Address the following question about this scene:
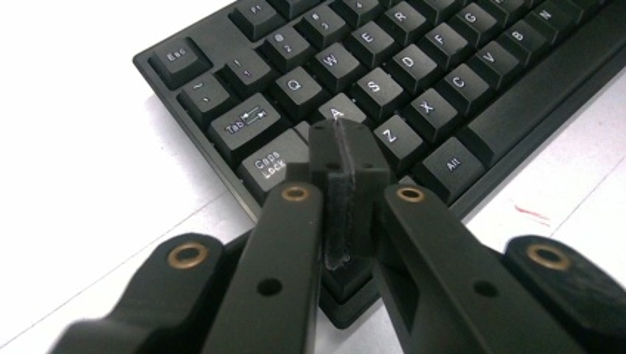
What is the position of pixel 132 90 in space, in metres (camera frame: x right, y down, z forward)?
(-0.079, -0.038, 0.138)

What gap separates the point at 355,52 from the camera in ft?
0.424

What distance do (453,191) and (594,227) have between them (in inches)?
2.51

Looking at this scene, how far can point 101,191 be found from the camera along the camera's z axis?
4.74 inches

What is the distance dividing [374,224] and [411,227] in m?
0.016

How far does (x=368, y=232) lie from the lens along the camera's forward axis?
0.259 ft

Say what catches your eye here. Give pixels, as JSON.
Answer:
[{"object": "key", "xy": [337, 112]}]

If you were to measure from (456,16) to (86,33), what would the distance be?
167 millimetres

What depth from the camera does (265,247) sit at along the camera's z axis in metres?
0.057

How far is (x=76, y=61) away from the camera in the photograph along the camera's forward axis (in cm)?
14.3

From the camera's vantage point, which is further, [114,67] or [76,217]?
[114,67]

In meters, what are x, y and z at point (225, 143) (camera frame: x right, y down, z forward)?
(-0.030, -0.011, 0.108)

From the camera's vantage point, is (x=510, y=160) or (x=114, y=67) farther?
(x=114, y=67)

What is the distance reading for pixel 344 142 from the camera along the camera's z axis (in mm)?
84

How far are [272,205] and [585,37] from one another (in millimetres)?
154

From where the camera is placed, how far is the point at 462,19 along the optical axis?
133mm

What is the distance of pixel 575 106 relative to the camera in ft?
0.415

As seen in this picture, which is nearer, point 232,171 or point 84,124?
point 232,171
